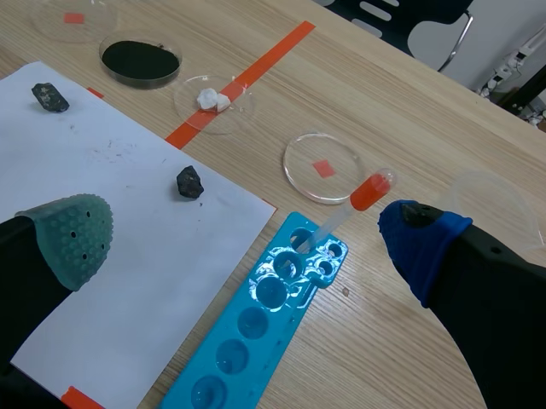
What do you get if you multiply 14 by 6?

Multiplying 14 by 6 gives 84.

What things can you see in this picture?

There are two gripper fingers, a rack holding a tube with a red top, round clear dishes, dark rocks, a sheet of paper, strips of tape, a table and a chair.

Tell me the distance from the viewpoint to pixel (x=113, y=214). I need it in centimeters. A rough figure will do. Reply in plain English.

Approximately 28 centimetres.

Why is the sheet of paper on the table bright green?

It's actually white.

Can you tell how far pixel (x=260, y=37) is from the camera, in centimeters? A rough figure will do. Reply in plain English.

46 centimetres from the camera.

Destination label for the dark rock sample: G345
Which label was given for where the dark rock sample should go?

The dark rock sample should go to the place labelled G345.

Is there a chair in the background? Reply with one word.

Yes

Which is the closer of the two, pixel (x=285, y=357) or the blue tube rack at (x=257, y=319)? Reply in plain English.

Should be the blue tube rack at (x=257, y=319).

